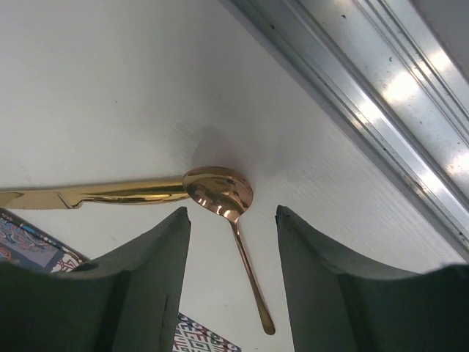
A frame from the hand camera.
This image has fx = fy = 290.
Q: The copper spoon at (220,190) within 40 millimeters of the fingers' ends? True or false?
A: true
